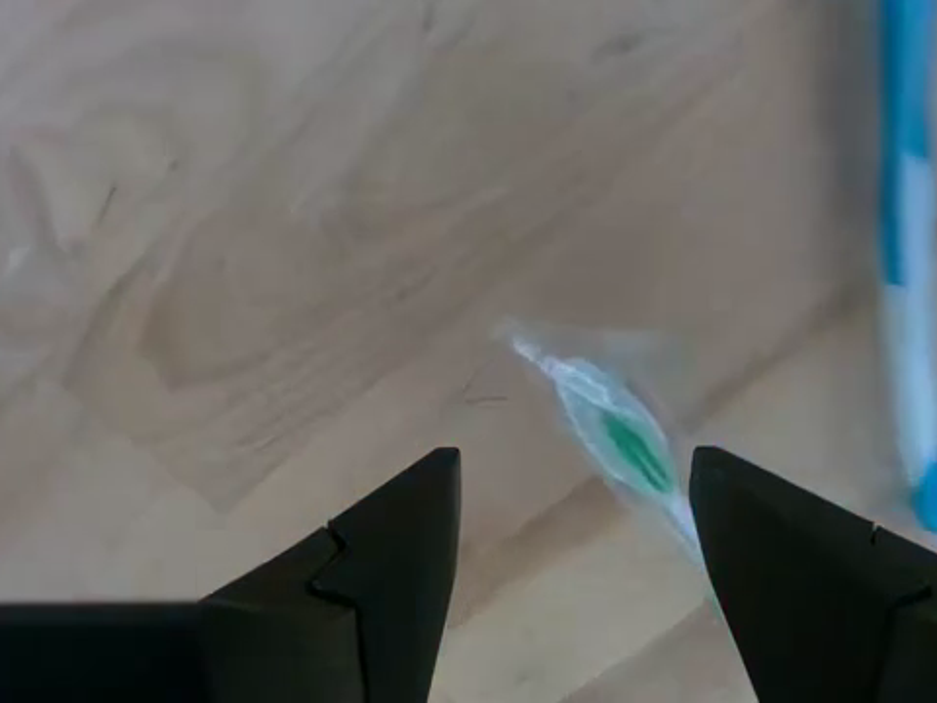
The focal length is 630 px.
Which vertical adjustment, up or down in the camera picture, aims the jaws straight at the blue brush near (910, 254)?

Up.

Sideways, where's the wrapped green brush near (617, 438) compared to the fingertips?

Right 1.1 cm.

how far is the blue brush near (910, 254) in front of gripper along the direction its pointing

~1.7 cm.

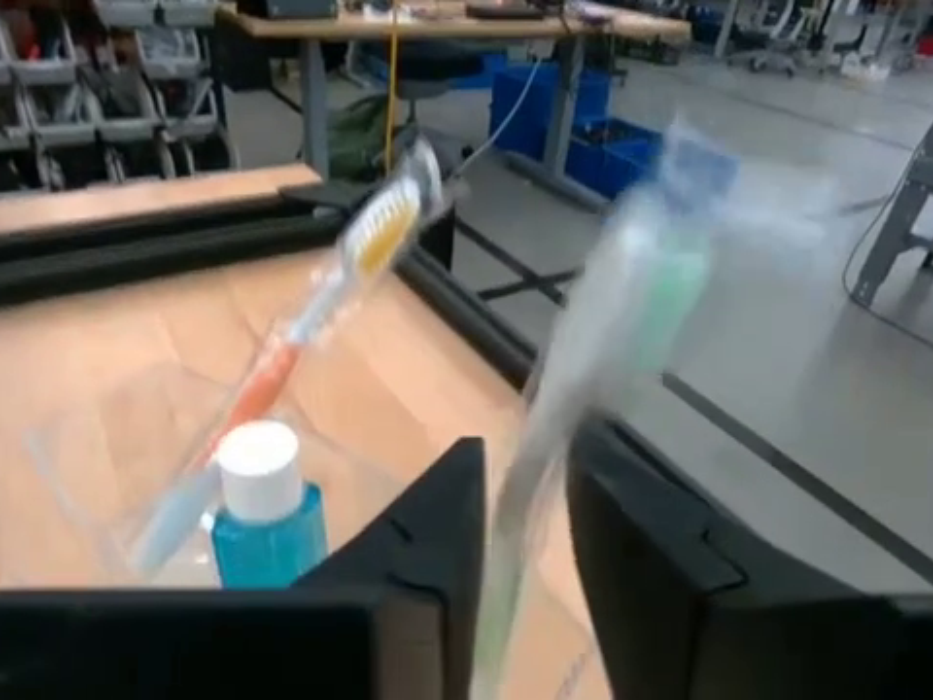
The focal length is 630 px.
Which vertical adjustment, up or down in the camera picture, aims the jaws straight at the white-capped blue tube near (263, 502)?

Down.

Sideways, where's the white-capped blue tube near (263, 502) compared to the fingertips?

Left 6.7 cm.

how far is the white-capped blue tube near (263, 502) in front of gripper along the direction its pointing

~5.6 cm.

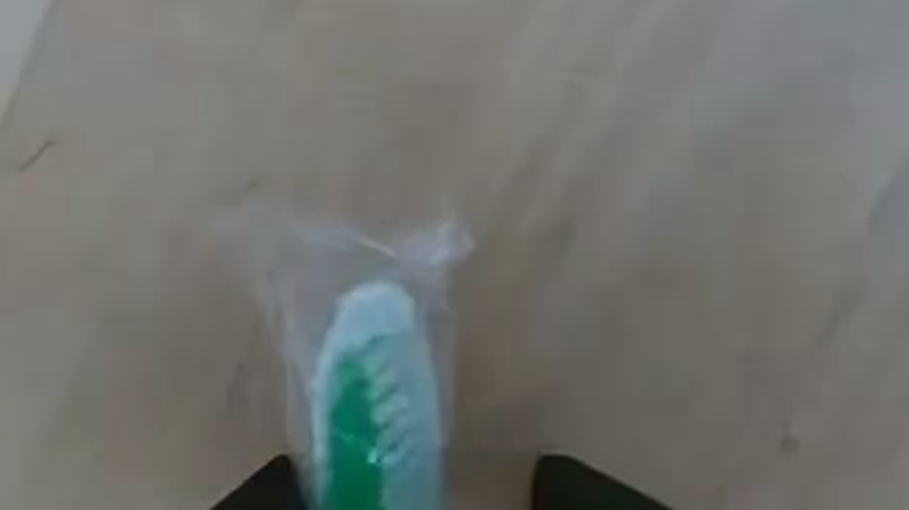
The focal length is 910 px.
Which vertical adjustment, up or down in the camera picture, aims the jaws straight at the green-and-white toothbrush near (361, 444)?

Up.

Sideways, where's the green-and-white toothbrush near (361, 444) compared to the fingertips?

Left 0.8 cm.

